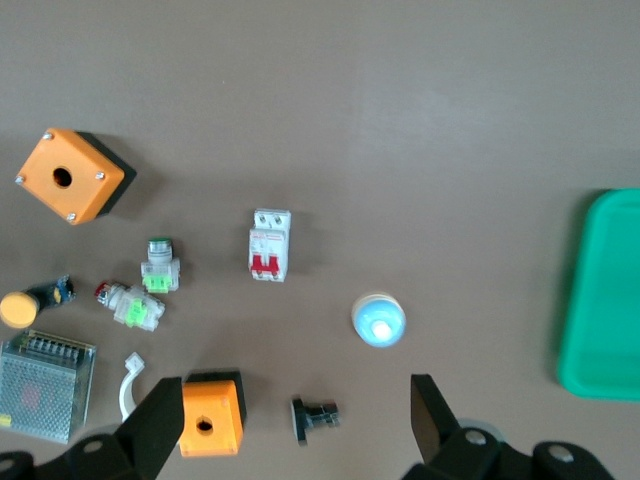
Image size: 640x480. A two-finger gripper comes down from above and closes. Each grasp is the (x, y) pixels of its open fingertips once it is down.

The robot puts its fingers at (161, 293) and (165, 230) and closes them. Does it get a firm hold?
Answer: Yes

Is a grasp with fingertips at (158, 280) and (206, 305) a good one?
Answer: No

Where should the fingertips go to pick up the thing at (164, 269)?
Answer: [[141, 260], [187, 263]]

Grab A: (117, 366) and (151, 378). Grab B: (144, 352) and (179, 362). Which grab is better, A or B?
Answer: A

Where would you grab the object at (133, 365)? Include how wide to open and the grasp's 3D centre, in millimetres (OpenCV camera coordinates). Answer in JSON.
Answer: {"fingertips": [[119, 377], [143, 383]], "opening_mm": 34, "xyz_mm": [-264, 192, 532]}

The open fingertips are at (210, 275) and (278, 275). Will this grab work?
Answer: No

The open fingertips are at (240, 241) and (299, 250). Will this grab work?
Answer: Yes

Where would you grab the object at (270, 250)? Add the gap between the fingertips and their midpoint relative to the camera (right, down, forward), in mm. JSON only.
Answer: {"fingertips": [[245, 243], [294, 246]], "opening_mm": 57, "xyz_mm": [-60, 4, 445]}

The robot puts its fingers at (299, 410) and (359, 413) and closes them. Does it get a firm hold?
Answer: No

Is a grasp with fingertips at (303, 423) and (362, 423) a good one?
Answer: No

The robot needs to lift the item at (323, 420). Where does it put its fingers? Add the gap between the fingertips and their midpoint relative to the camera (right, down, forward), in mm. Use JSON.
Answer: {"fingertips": [[286, 412], [345, 417]], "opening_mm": 82, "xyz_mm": [-9, 239, 530]}

